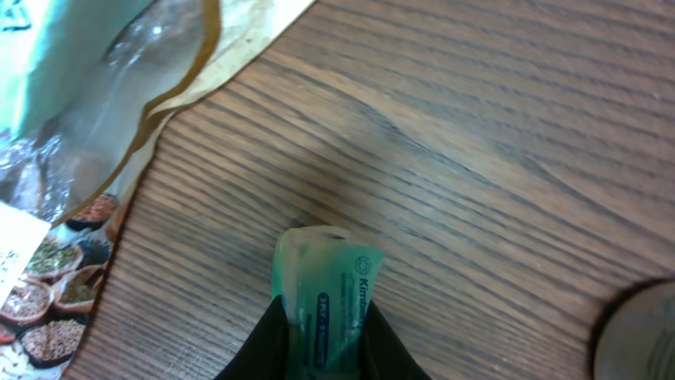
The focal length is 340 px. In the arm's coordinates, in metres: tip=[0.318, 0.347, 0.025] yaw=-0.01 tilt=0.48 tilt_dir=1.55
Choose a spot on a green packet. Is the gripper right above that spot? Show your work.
Green packet: at (327, 267)
Spot straight below the gripper: (333, 313)
Error right in the picture ≈ -0.002 m
Error up in the picture ≈ 0.016 m
Picture right, in the arm's axes = (cos(yaw), sin(yaw)) = (cos(-0.01), sin(-0.01)) = (1.000, -0.010)
Picture up, in the arm's axes = (-sin(yaw), cos(yaw)) = (0.010, 1.000)
Move = error right × picture right + error up × picture up = -0.002 × (1.000, -0.010) + 0.016 × (0.010, 1.000) = (-0.002, 0.016) m
New position = tip + move = (0.318, 0.347) + (-0.002, 0.016) = (0.316, 0.363) m
Distance to move = √((-0.002)² + 0.016²) = 0.016 m
Lined up (within 0.02 m)? 0.016 < 0.02, so yes
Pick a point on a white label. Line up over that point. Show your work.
White label: at (24, 230)
Spot straight below the gripper: (333, 313)
Error right in the picture ≈ -0.090 m
Error up in the picture ≈ 0.021 m
Picture right, in the arm's axes = (cos(yaw), sin(yaw)) = (cos(-0.01), sin(-0.01)) = (1.000, -0.010)
Picture up, in the arm's axes = (-sin(yaw), cos(yaw)) = (0.010, 1.000)
Move = error right × picture right + error up × picture up = -0.090 × (1.000, -0.010) + 0.021 × (0.010, 1.000) = (-0.090, 0.022) m
New position = tip + move = (0.318, 0.347) + (-0.090, 0.022) = (0.228, 0.369) m
Distance to move = √((-0.090)² + 0.022²) = 0.093 m
Lined up already (within 0.02 m)? 0.093 ≥ 0.02, so no
